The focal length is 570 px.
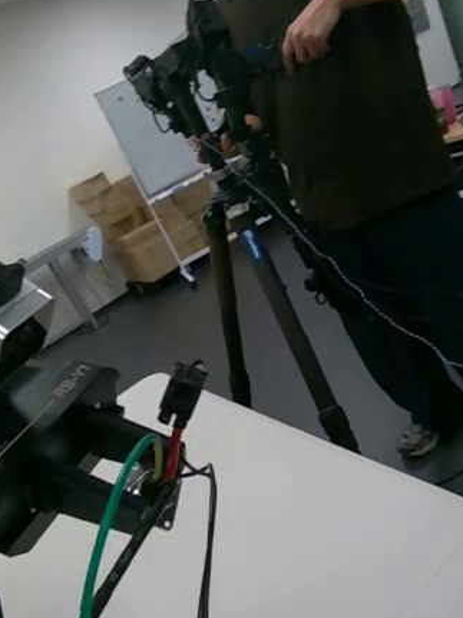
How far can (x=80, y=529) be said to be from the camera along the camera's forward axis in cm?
83.0

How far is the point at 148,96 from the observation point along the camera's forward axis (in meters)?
1.131

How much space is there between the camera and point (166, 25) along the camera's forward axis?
555.1 cm

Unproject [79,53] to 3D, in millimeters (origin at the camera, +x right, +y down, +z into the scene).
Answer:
(-1344, -2264, 5170)

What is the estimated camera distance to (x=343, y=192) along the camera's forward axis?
3.931 ft

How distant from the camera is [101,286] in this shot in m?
5.398

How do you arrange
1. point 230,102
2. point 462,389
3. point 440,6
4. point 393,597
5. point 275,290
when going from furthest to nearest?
point 440,6 → point 462,389 → point 275,290 → point 230,102 → point 393,597

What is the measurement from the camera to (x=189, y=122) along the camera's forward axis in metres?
1.054

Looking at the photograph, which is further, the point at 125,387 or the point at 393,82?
the point at 125,387

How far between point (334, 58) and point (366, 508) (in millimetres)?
879

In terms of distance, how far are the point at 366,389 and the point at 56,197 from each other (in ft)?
12.238

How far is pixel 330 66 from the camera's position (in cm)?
112.0

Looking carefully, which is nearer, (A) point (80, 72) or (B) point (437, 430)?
(B) point (437, 430)

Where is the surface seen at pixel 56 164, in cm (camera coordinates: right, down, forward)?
(-151.9, -125.8, 505.4)

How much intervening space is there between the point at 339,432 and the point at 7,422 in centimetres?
84.5

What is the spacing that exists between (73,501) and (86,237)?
16.611ft

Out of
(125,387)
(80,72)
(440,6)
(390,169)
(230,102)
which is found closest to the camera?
(230,102)

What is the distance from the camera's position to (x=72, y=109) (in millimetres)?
5123

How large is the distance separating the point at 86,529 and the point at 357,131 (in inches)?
35.04

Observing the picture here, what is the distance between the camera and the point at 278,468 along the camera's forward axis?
74.0 centimetres

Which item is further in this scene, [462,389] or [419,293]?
[462,389]

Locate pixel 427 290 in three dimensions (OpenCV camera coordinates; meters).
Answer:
(0.435, -0.041, 1.230)

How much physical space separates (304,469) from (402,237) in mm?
668
